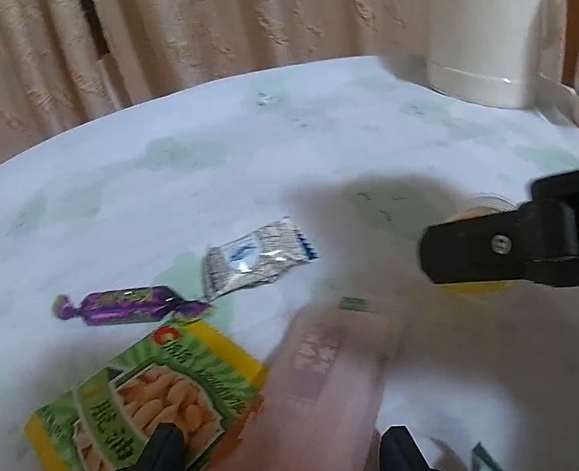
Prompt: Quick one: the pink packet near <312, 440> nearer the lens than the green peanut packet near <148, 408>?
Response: yes

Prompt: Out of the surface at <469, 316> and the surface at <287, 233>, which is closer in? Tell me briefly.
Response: Should be the surface at <469, 316>.

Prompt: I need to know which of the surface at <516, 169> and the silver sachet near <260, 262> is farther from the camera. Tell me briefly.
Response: The surface at <516, 169>, I'd say.

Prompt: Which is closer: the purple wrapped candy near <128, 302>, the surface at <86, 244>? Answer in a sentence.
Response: I'd say the purple wrapped candy near <128, 302>.

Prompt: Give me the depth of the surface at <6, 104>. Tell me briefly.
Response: Roughly 66.7 cm.

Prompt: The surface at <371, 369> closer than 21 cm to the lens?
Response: yes

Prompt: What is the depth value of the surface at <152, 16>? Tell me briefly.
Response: Approximately 63.3 cm.

